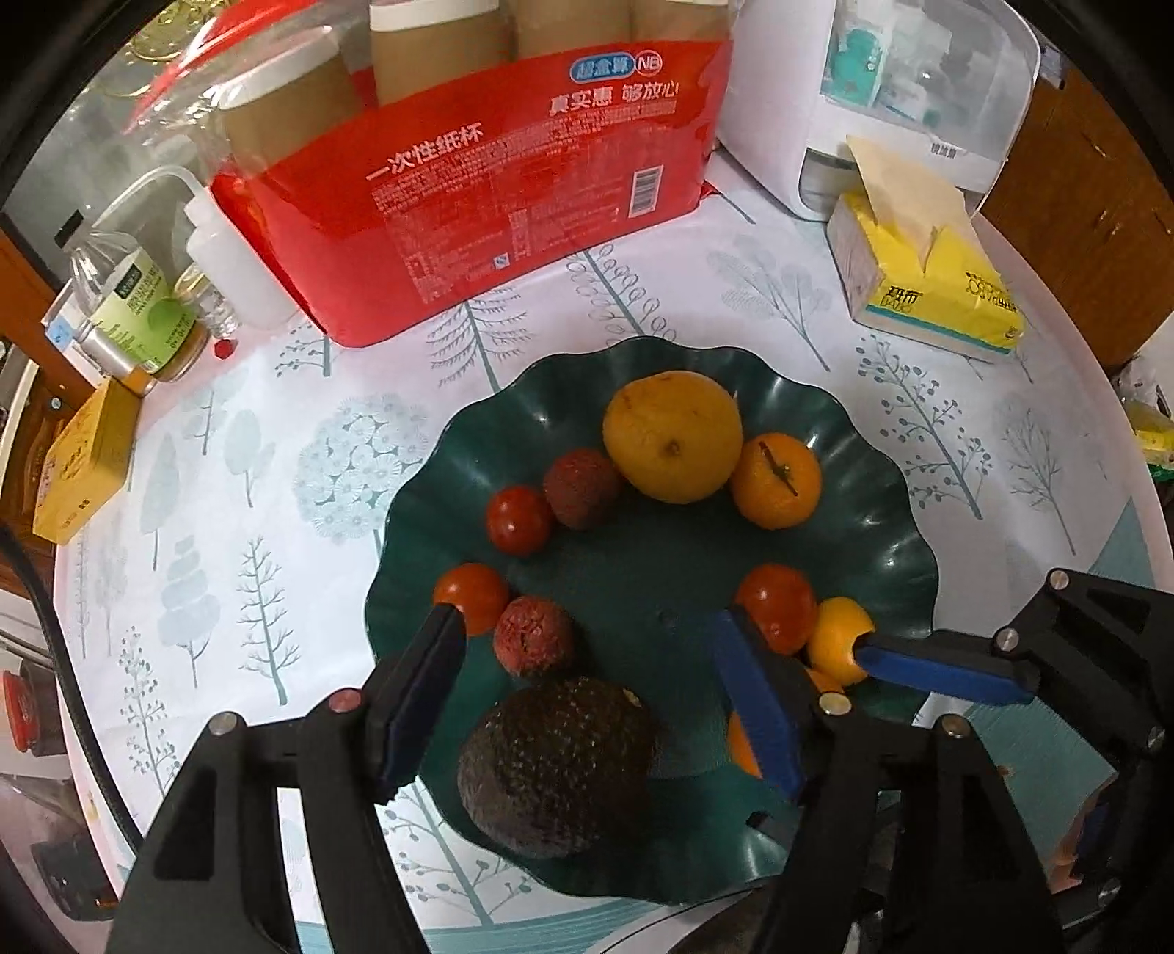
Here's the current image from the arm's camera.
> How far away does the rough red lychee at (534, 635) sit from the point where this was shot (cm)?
15.3 cm
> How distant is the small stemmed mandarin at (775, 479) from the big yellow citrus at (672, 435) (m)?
0.045 m
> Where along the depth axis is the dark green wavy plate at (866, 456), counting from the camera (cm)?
17.6 cm
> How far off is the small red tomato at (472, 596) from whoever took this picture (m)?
0.162 m
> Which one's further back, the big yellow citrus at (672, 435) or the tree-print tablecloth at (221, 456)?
the tree-print tablecloth
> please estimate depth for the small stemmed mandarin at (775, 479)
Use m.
0.162 m
